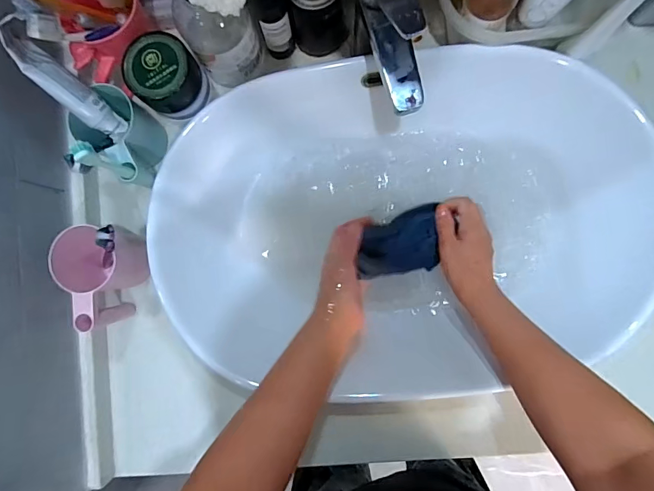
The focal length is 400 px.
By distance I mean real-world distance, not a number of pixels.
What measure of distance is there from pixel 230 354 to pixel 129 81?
1.111 feet

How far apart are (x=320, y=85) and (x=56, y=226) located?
14.31 inches

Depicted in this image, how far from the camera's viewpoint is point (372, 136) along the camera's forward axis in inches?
21.30

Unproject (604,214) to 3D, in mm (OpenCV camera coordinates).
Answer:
(324, -36, 488)

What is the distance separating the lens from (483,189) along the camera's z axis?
552mm

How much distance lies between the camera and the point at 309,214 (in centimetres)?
56.9

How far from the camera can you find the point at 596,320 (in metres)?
0.490

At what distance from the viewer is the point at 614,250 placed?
0.482 meters

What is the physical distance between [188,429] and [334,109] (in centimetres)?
45.5

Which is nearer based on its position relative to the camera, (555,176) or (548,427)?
(548,427)

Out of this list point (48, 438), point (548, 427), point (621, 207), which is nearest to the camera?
point (548, 427)

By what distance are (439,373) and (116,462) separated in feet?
1.427

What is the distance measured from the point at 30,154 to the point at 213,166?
0.647 ft

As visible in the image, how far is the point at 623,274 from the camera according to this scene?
47.5 cm

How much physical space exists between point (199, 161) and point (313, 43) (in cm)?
20.7

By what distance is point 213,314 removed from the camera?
1.663ft

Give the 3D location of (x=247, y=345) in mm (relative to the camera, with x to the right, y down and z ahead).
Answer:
(-105, 131, 526)

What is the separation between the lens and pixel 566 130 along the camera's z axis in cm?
49.7

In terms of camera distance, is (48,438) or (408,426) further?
(408,426)

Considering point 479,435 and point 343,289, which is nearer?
point 343,289

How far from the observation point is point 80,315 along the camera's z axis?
0.425 m

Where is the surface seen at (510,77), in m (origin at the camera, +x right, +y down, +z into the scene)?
(0.224, -0.206, 0.505)

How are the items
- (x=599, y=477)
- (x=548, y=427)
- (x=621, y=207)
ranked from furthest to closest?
1. (x=621, y=207)
2. (x=548, y=427)
3. (x=599, y=477)
